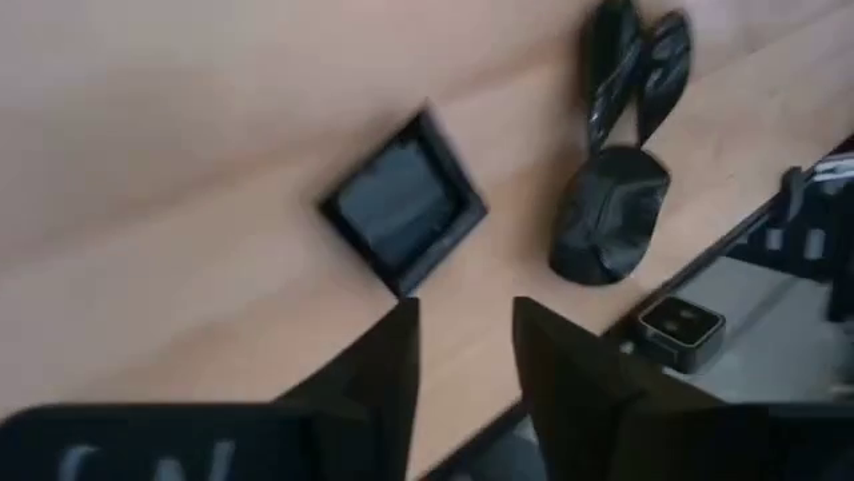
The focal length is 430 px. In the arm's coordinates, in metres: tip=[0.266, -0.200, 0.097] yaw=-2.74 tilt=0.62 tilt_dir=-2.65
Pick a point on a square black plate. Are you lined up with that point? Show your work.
Square black plate: at (404, 207)
Going straight down, the gripper lands at: (324, 236)
Gap right in the image: about 0.033 m
Gap up in the image: about 0.010 m
Image right, in the arm's axes = (cos(yaw), sin(yaw)) = (cos(-2.74), sin(-2.74)) = (-0.920, -0.391)
Image up, in the arm's axes = (-sin(yaw), cos(yaw)) = (0.391, -0.920)
Move = gap right * image right + gap up * image up = 0.033 * (-0.920, -0.391) + 0.010 * (0.391, -0.920) = (-0.026, -0.022) m
New position = tip + move = (0.266, -0.200) + (-0.026, -0.022) = (0.240, -0.222) m
Distance to move = sqrt((-0.026)^2 + (-0.022)^2) = 0.034 m
Lined up (within 0.02 m)? 0.034 >= 0.02, so no
